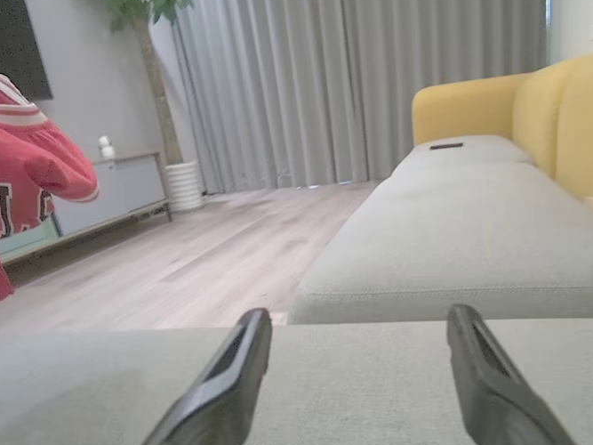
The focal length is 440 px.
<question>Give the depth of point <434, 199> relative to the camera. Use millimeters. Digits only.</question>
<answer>1006</answer>
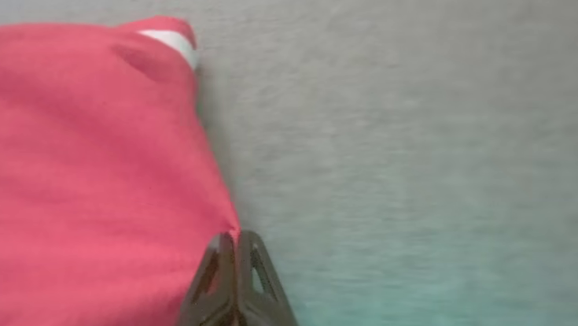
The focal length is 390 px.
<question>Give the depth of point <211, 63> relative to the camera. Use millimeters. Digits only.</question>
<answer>169</answer>
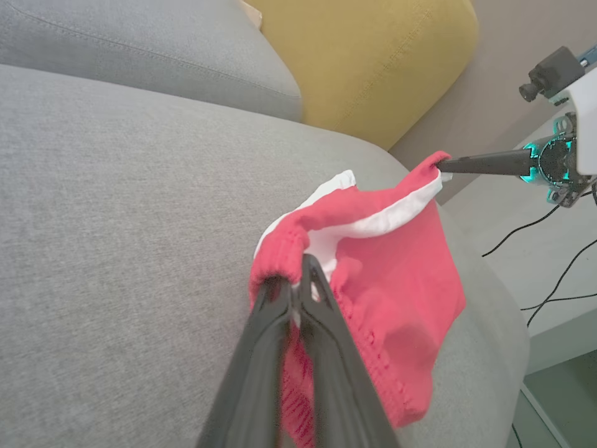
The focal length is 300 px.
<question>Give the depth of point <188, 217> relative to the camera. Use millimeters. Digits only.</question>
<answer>205</answer>
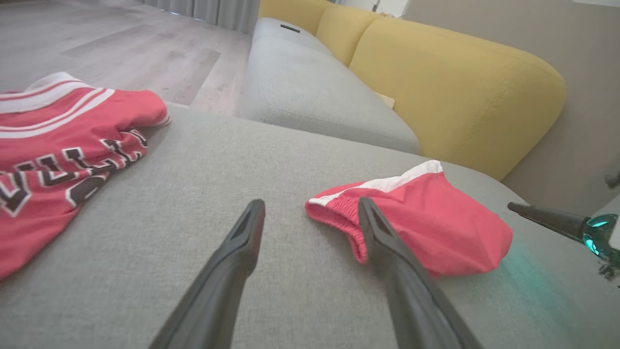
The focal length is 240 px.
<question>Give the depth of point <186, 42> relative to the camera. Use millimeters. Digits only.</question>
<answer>2054</answer>
